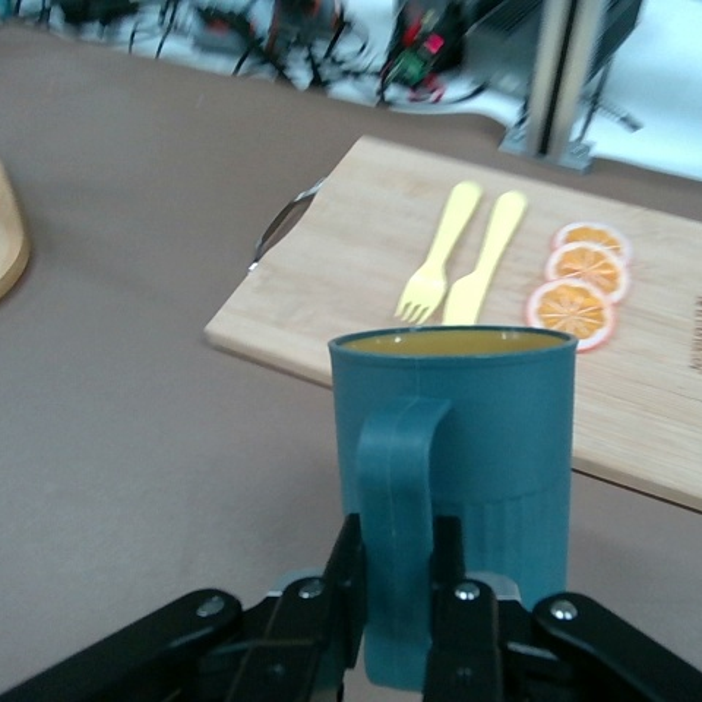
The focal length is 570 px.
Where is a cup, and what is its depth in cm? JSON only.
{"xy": [454, 416], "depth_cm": 15.2}
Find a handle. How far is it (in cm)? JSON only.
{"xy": [395, 442], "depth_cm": 13.3}
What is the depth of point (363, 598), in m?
0.141
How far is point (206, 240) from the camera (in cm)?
43.7
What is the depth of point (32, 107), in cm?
54.3
